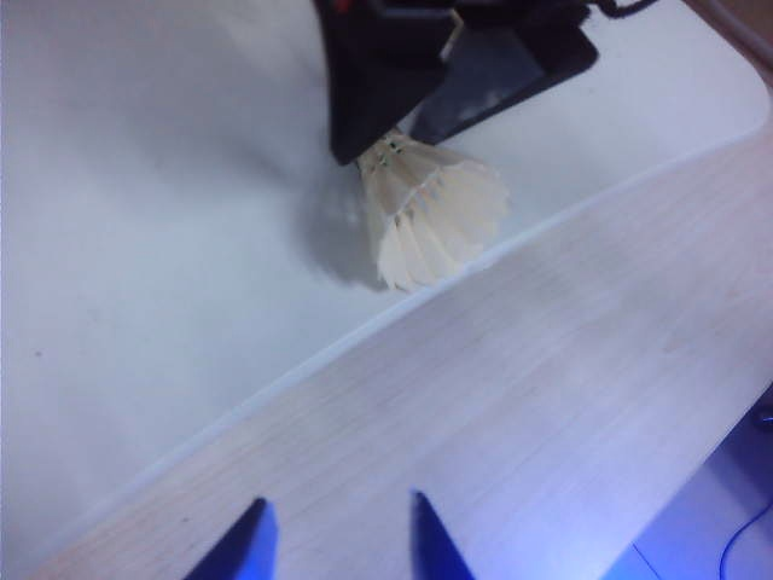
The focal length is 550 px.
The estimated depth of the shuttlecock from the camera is 267 millimetres.
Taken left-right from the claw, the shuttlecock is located 27 millimetres to the right.
